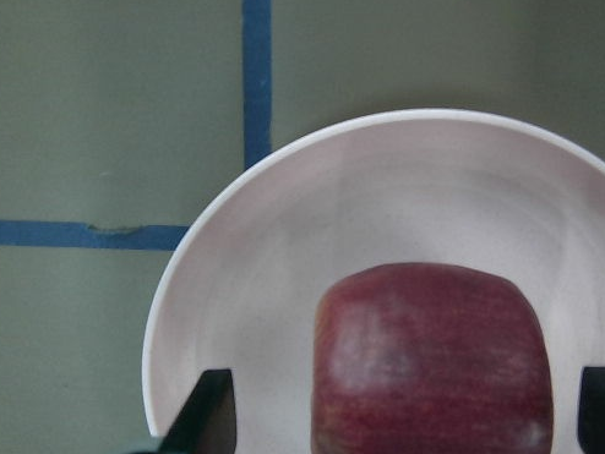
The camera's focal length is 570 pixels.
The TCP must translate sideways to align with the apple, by 0.6 cm to the right.
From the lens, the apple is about 14.2 cm away.
